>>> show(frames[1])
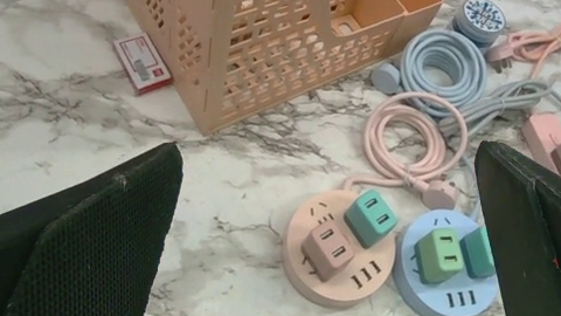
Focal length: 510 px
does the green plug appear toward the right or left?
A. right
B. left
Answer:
A.
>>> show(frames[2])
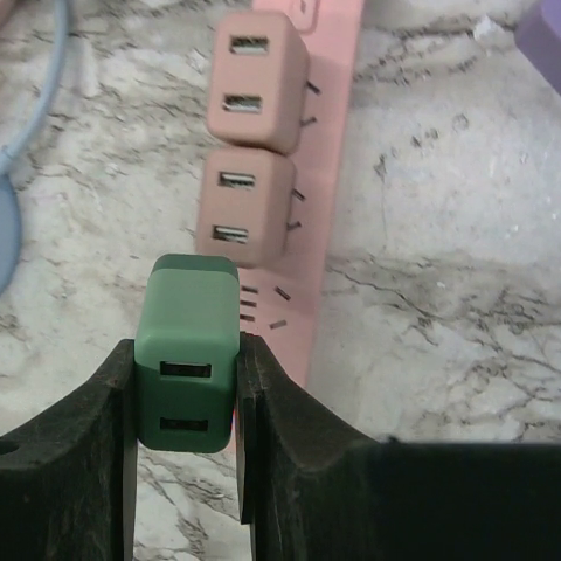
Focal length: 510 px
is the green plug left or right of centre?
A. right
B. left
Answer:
B.
